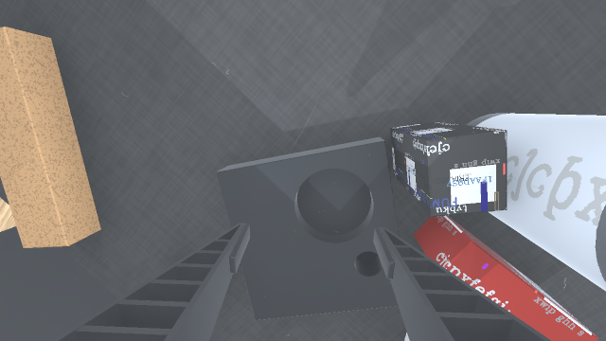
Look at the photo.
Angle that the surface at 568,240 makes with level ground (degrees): 90
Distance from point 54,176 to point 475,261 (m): 0.29
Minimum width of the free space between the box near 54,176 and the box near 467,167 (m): 0.25
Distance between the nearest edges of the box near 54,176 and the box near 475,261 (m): 0.27
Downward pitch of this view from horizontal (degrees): 76
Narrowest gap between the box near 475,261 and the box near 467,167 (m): 0.03
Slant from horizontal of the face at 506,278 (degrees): 0
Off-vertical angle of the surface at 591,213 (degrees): 0
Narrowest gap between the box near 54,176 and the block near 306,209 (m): 0.12
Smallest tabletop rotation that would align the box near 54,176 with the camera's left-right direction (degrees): 84
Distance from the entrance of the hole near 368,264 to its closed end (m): 0.02
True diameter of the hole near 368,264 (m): 0.02
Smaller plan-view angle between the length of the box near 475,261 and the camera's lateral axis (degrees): 37
